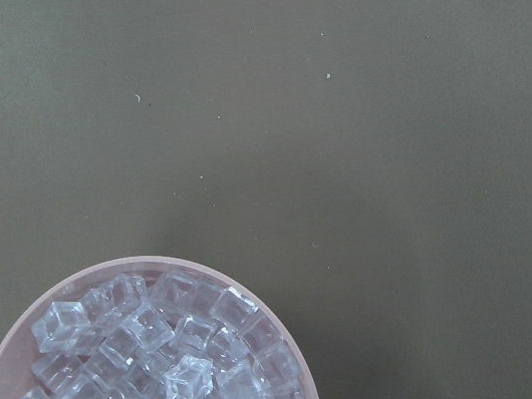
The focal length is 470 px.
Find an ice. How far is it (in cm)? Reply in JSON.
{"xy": [63, 322], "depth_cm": 28.1}
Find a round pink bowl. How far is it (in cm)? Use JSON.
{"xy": [10, 379], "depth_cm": 27.9}
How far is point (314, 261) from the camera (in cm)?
35.1
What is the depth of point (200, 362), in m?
0.289
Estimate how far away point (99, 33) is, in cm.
39.0
